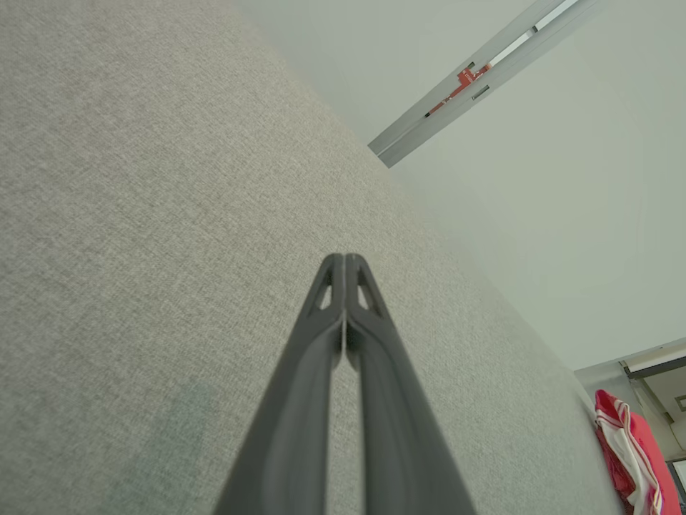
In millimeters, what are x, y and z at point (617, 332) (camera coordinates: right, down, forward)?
(802, 219, 1022)

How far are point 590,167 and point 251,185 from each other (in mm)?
773

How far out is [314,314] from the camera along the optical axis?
0.268 feet

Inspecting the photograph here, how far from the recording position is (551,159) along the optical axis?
0.722m

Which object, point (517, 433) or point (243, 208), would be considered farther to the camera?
point (517, 433)

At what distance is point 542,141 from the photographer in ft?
2.305

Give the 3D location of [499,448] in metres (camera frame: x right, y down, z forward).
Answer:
(0.132, 0.160, 0.296)

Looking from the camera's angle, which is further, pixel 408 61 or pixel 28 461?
pixel 408 61

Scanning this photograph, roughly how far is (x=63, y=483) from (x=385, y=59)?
0.724 metres

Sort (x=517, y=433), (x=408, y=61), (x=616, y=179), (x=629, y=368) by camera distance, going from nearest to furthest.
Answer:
(x=517, y=433) < (x=408, y=61) < (x=616, y=179) < (x=629, y=368)

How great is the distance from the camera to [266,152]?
0.835 feet

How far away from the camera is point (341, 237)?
0.272 m

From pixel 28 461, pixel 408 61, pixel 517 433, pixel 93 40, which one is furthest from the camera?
pixel 408 61

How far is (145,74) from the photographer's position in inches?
8.16

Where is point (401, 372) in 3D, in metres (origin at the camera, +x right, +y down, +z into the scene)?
(0.011, 0.022, 0.068)

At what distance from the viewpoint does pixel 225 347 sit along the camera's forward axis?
0.168 m

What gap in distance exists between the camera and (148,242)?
0.530ft

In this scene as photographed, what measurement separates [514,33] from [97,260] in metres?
0.719

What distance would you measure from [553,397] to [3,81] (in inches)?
23.27

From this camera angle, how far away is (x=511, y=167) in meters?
0.746

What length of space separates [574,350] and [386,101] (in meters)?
0.967

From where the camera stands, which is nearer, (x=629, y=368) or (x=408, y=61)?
(x=408, y=61)

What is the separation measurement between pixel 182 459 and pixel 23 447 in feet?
0.177
